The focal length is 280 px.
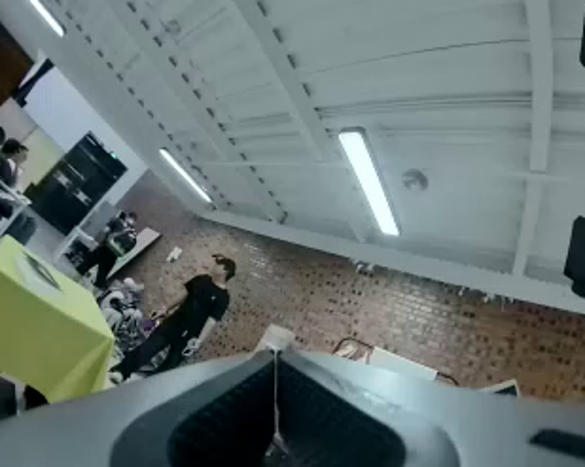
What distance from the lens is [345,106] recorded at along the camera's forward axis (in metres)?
2.125

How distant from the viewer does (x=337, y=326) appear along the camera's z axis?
9.490 ft

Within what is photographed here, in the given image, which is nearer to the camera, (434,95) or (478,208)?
(434,95)

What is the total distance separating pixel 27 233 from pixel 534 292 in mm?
5234

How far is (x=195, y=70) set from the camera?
2.583m

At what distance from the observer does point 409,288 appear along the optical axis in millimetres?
2778

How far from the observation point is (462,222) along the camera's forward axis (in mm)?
2486

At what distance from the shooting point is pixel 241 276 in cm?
396.2

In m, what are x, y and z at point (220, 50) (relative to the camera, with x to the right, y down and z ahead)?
(-0.630, -1.642, 2.210)

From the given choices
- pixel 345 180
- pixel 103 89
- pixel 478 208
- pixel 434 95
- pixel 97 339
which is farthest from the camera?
pixel 103 89

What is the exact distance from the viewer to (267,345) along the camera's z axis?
2844 millimetres

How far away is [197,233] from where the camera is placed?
515.3 cm

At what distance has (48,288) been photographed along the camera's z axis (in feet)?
2.989

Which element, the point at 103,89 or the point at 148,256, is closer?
the point at 103,89

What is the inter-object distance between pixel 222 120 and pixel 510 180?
2906mm

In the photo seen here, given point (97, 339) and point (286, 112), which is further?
point (286, 112)

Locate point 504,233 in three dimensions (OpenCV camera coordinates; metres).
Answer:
(1.915, 0.030, 2.298)

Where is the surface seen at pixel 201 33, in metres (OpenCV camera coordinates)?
(-0.792, -1.782, 2.113)

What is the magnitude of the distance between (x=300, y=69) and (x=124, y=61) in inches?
107.05

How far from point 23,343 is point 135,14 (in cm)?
308.6

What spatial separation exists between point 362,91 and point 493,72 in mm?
893

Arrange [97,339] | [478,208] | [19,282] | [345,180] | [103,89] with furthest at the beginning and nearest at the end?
[103,89]
[345,180]
[478,208]
[97,339]
[19,282]

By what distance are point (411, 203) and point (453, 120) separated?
104.1 cm
